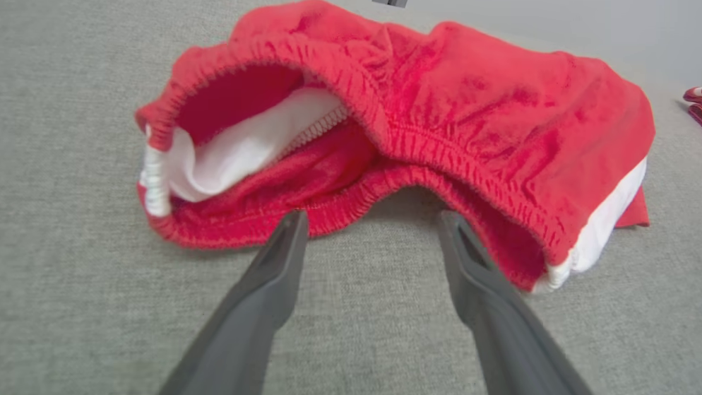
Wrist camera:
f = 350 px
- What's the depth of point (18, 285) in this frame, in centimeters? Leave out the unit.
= 11.9
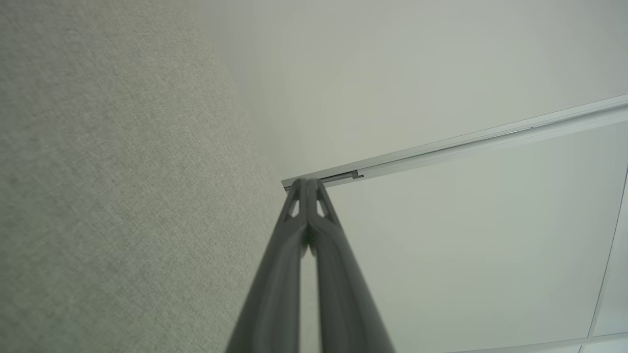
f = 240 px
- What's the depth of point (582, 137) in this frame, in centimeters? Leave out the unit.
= 63.7
